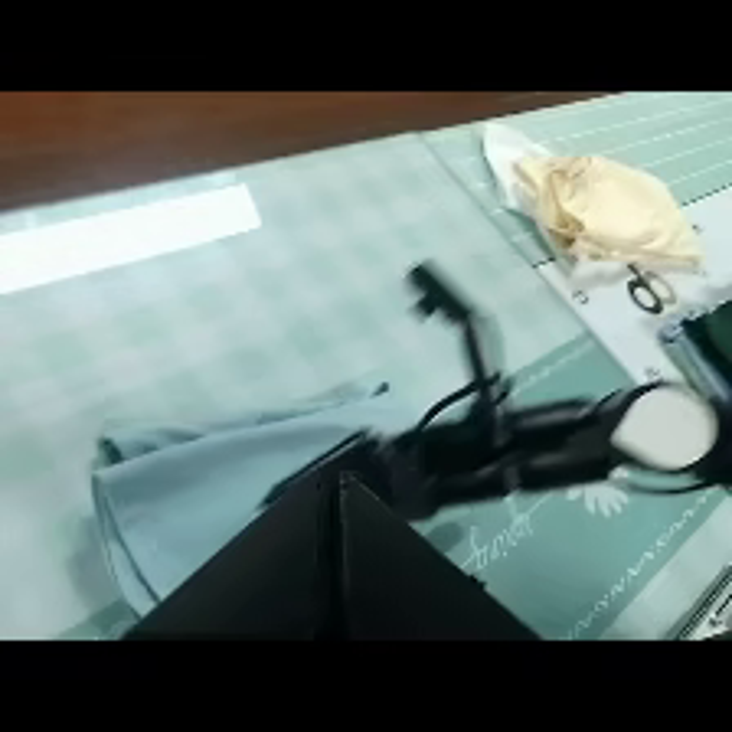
The camera is separated from the surface at (593, 498) by 84 cm.
Seen from the camera, the surface at (161, 302) lies at a depth of 74 cm.
In camera coordinates, the surface at (501, 534) has a depth of 76 cm.
The scene depth at the surface at (491, 263) is 99 cm.
distance from the surface at (161, 302) to the surface at (593, 498) is roughly 49 cm
From the surface at (246, 233) to the surface at (491, 263) it is 33 cm.
The photo places the surface at (619, 589) at a depth of 78 cm.
The photo places the surface at (246, 233) at a depth of 84 cm.
